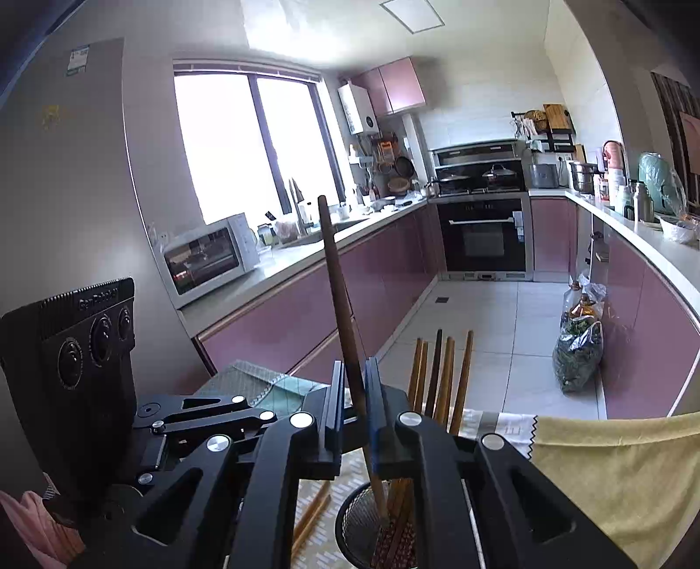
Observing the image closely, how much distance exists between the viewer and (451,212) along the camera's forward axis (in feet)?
6.968

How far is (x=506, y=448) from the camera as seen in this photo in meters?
0.064

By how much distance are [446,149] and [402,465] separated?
9.289 feet

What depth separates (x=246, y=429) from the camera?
0.120 meters

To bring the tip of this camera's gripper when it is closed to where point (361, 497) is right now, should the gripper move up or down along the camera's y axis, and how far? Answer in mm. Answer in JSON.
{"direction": "down", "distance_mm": 118}

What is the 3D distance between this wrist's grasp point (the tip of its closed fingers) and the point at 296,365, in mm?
971

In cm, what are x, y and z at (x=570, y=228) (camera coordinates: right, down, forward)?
(174.5, -59.7, 155.5)

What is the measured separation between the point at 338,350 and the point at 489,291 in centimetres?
151.7

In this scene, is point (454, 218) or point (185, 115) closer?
point (185, 115)

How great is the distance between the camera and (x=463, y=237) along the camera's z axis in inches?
86.18

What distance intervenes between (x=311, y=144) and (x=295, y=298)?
1.706m

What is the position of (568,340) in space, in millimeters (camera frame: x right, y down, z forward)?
(1010, 173, 942)

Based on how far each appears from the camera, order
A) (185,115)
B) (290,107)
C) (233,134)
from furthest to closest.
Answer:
(290,107)
(233,134)
(185,115)

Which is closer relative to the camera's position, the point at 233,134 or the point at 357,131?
the point at 233,134

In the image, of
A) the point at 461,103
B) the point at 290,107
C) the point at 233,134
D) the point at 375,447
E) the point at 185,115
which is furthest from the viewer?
the point at 461,103

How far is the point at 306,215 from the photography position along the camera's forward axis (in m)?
1.718

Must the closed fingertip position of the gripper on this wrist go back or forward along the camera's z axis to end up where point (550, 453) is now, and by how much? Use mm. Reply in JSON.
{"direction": "forward", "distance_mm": 78}

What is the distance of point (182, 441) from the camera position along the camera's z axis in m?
0.100

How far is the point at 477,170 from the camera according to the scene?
204.7cm

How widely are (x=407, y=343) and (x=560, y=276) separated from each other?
1.509 m

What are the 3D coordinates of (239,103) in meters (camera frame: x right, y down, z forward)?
(-0.797, -1.410, 1.381)

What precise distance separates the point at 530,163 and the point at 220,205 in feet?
8.567

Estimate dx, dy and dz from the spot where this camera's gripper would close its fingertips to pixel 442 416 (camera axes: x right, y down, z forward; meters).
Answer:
(0.060, 0.039, 0.033)

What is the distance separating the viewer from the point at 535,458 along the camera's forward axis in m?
0.212

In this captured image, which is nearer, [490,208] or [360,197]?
[490,208]

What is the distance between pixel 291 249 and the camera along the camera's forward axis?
136.4cm

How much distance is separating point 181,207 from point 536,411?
1.989 metres
